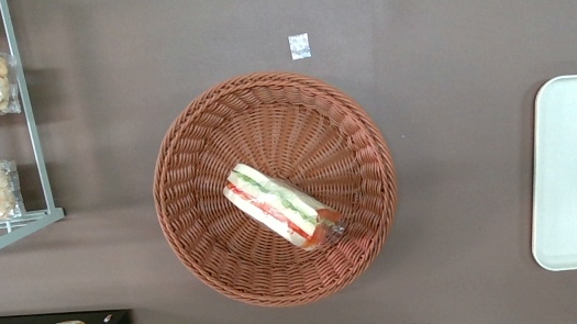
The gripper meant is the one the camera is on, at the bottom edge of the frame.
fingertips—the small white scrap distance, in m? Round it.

0.44 meters from the fingertips.

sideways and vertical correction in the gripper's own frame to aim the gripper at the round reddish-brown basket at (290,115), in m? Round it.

It's 0.02 meters left and 0.07 meters up in the gripper's frame.

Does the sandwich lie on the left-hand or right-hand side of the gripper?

That's left.

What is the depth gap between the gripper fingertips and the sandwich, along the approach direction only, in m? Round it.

Looks like 0.31 meters.

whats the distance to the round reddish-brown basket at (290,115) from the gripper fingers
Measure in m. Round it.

The gap is 0.40 meters.

